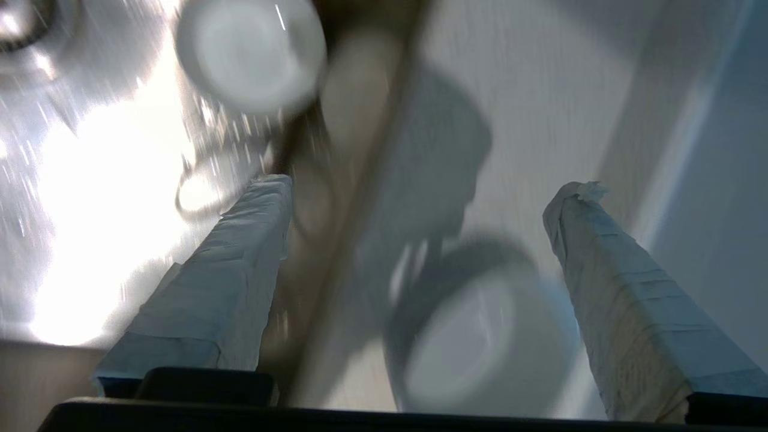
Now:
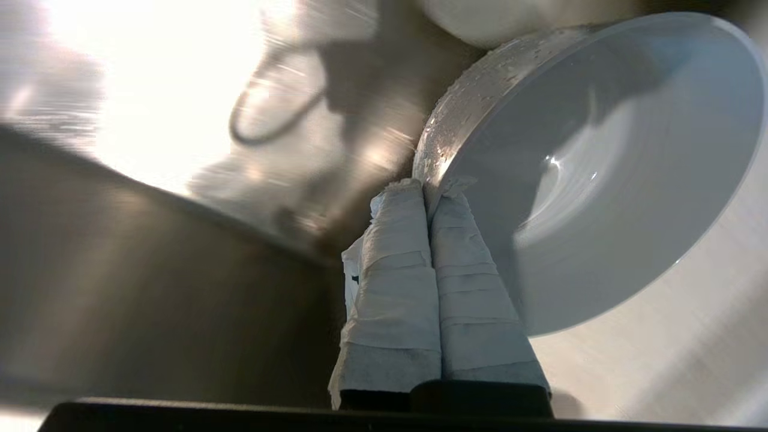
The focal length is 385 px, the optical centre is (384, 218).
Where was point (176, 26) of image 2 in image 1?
out of view
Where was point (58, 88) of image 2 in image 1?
out of view
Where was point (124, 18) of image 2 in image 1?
out of view
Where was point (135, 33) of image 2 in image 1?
out of view
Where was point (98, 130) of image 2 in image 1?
out of view
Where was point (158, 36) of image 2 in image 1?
out of view
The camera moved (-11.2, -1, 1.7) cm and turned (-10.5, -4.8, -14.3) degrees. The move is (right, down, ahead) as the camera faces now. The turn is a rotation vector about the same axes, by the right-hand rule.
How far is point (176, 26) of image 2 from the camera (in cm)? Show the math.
Same point in image 1: out of view, so can't triangulate
Depth by eye ≈ 28.1 cm
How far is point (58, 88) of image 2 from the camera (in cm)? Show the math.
Same point in image 1: out of view, so can't triangulate
Depth by eye ≈ 27.7 cm
